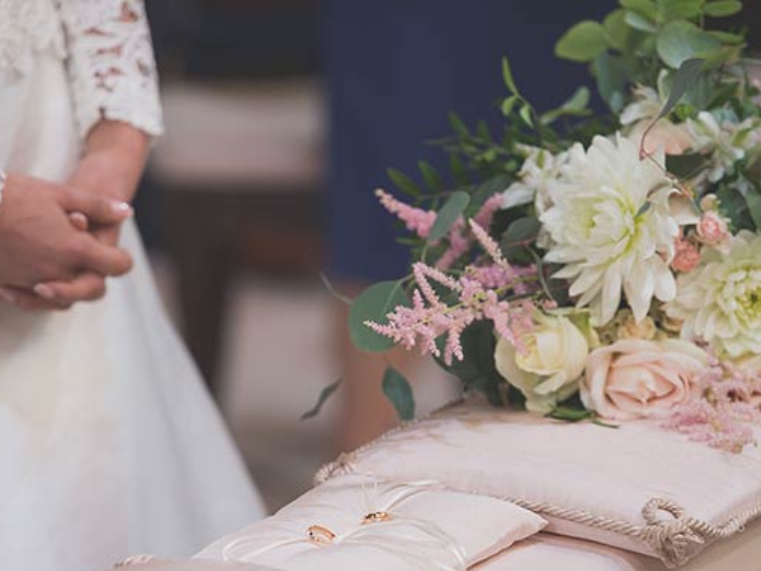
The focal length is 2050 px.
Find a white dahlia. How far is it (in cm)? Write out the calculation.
Location: (614, 228)
Edge pixels: (602, 136), (636, 320)
Size in the image = √((636 - 602)² + (320 - 136)²) = 187 px
Actual size ≈ 11.5 cm
Distance from the camera = focal length · actual size / size in the image = 2050 · 11.5 / 187 = 126.1 cm
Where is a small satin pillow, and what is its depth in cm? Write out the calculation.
Location: (382, 535)
Edge pixels: (201, 553), (544, 523)
Size in the image = √((544 - 201)² + (553 - 523)²) = 344 px
Actual size ≈ 19.3 cm
Distance from the camera = focal length · actual size / size in the image = 2050 · 19.3 / 344 = 115.0 cm
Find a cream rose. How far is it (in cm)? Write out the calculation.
Location: (641, 378)
Edge pixels: (580, 392), (707, 362)
Size in the image = √((707 - 580)² + (392 - 362)²) = 130 px
Actual size ≈ 8.2 cm
Distance from the camera = focal length · actual size / size in the image = 2050 · 8.2 / 130 = 129.3 cm
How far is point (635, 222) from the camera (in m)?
1.258
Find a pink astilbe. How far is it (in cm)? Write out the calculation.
Location: (449, 315)
Edge pixels: (365, 324), (529, 305)
Size in the image = √((529 - 365)² + (324 - 305)²) = 165 px
Actual size ≈ 9.9 cm
Distance from the camera = focal length · actual size / size in the image = 2050 · 9.9 / 165 = 123.0 cm
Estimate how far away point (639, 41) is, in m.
1.391
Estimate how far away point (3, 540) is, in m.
1.425
